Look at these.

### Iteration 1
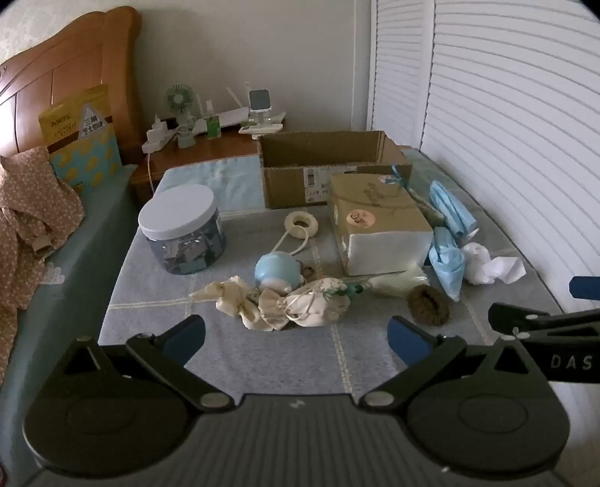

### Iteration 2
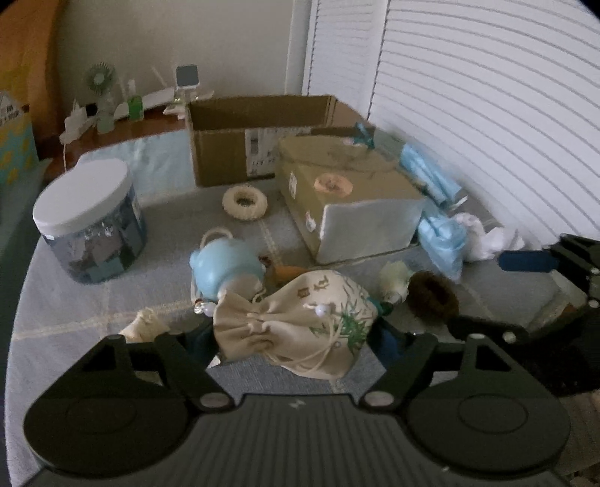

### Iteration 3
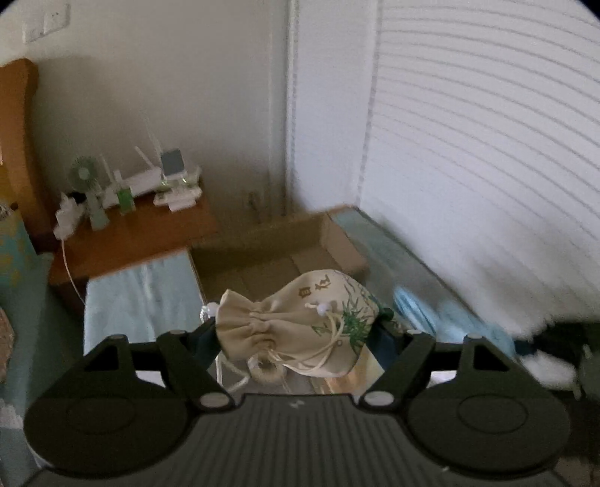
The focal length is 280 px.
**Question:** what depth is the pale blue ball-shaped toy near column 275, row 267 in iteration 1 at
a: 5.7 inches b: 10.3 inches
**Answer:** b

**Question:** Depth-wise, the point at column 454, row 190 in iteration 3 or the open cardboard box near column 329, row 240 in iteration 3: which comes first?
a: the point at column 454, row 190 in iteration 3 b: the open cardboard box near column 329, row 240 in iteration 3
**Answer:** a

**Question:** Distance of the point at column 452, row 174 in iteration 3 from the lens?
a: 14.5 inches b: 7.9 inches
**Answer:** a

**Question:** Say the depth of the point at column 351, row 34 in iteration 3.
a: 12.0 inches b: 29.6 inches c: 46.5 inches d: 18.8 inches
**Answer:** d

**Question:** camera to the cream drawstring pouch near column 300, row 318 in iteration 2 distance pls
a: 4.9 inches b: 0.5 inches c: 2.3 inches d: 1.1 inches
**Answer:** a

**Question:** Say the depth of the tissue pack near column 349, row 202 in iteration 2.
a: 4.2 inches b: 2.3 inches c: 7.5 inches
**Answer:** c

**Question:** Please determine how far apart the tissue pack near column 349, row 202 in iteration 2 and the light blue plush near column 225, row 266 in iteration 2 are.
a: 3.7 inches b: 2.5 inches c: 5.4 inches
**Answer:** a

